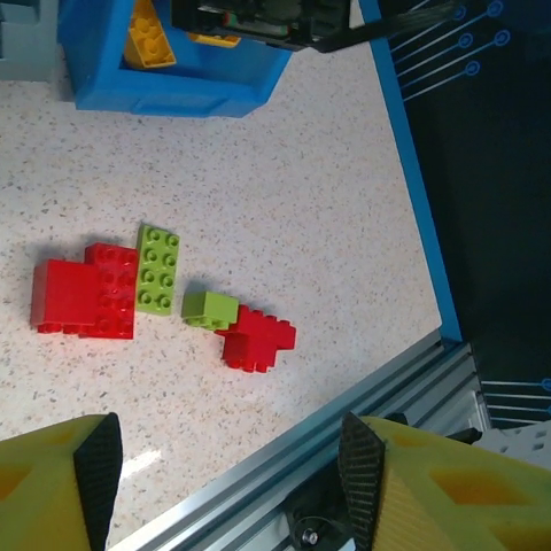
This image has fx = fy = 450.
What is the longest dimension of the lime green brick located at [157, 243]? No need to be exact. 6 centimetres.
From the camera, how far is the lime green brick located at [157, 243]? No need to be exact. 34 centimetres.
